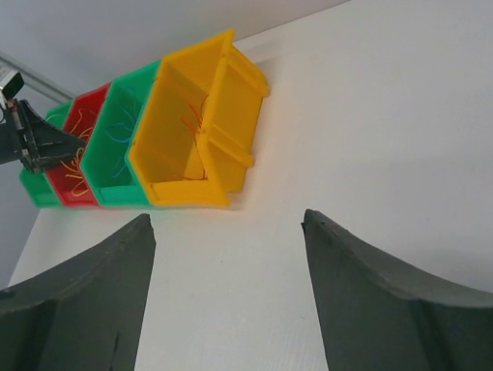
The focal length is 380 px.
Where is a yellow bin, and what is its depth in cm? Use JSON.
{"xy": [189, 153], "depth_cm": 47.5}
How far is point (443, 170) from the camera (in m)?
0.274
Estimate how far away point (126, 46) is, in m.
0.601
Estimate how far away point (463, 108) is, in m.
0.282
